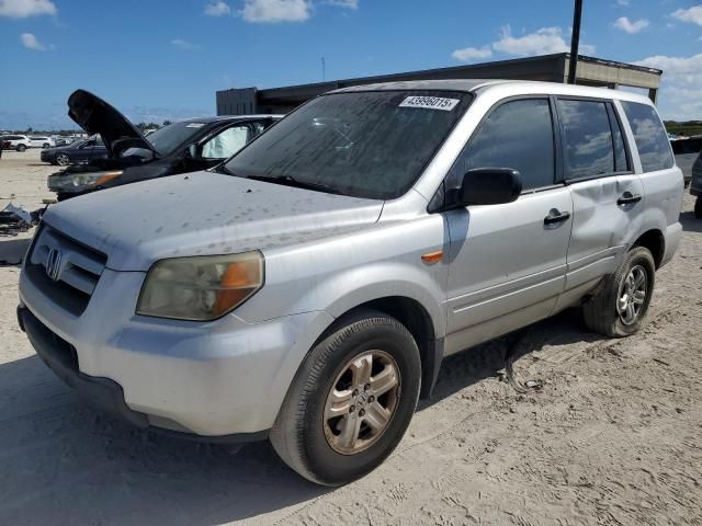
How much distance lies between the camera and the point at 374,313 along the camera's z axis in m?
2.64

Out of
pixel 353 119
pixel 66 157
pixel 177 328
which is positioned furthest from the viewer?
pixel 66 157

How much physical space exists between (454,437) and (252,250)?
5.36 feet

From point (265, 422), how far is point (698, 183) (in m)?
12.0

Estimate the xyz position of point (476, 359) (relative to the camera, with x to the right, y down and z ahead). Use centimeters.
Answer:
(90, 70, 424)

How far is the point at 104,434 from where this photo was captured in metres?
3.10

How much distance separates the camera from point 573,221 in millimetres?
3676

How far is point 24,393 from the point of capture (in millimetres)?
3533

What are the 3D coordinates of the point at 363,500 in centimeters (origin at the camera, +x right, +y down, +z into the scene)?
(6, 107, 265)

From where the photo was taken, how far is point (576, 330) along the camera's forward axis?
486 cm

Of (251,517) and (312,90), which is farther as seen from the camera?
(312,90)

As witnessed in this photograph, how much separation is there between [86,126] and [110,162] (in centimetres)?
62

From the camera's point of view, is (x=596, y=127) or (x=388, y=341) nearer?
(x=388, y=341)

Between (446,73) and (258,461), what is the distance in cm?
2817

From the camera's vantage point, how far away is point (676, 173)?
4.87 metres

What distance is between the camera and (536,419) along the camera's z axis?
3416 mm

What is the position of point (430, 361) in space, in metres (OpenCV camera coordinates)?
(0.41, 0.51, 3.04)

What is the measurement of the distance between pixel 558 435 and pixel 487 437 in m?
0.40

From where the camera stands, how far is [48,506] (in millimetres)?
2535

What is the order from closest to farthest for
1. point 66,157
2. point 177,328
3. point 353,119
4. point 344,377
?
point 177,328 → point 344,377 → point 353,119 → point 66,157

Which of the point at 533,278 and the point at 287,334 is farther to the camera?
the point at 533,278

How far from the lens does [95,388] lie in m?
2.31

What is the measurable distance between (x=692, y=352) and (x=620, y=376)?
878 mm
